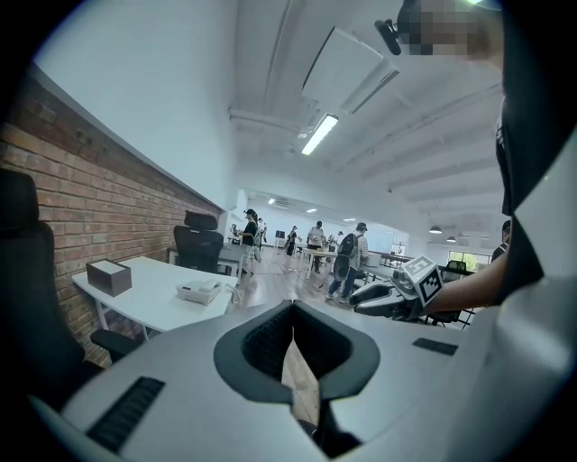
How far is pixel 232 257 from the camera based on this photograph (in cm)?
146.0

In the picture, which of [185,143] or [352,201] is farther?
[352,201]

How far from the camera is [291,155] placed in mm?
3405

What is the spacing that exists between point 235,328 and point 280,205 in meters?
4.785

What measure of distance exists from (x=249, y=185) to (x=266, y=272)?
2.341 meters

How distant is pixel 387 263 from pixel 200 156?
405.5cm

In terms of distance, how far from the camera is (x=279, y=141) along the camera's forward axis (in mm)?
2767

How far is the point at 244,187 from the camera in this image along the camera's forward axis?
3.285 metres

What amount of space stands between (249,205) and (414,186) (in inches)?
231.12

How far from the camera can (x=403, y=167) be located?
3.053m

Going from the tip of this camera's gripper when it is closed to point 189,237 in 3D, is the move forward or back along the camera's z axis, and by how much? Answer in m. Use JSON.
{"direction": "forward", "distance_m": 1.021}

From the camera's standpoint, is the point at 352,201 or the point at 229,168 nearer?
the point at 229,168

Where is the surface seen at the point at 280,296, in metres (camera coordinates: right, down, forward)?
(-0.189, 1.171, 2.350)

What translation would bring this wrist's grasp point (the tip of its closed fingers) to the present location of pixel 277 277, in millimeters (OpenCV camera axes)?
(-360, 1087, 3223)

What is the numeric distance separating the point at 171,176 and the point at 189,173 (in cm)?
28.3

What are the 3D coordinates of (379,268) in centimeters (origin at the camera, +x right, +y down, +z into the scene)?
(173.2, 71.1, 237.2)

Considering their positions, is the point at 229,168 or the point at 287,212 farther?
the point at 287,212

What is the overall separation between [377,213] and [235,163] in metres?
4.755

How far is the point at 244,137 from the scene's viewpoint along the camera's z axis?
2655 mm

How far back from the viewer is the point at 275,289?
2.637 m

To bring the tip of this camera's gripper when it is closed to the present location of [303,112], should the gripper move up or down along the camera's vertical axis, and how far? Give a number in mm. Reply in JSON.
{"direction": "up", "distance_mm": 1940}

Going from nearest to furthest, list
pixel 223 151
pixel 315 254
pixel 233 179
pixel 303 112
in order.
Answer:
pixel 303 112 → pixel 223 151 → pixel 233 179 → pixel 315 254

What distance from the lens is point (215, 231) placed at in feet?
3.962

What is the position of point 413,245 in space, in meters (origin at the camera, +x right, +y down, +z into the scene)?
(5.355, 0.591, 4.788)

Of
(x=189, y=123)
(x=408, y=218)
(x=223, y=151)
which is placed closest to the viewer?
(x=189, y=123)

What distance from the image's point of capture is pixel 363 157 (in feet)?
9.981

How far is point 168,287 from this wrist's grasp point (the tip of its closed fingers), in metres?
0.785
